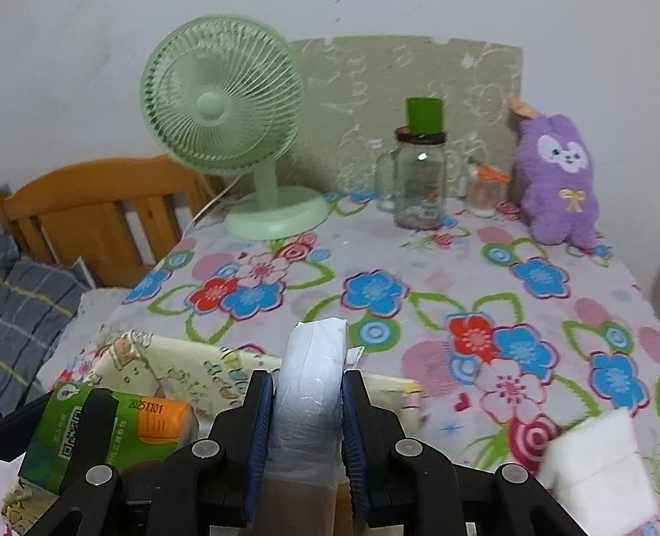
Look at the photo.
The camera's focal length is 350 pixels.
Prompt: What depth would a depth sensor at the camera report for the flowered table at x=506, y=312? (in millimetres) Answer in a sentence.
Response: Looking through the camera, the flowered table at x=506, y=312 is about 340 mm away.

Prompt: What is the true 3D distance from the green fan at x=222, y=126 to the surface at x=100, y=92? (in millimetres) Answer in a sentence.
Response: The distance from the green fan at x=222, y=126 to the surface at x=100, y=92 is 488 mm.

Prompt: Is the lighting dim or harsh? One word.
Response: Dim

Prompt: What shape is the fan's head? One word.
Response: Round

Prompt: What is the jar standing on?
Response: A table with a floral cover

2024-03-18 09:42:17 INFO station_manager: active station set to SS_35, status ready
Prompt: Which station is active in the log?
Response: The active station is SS_35.

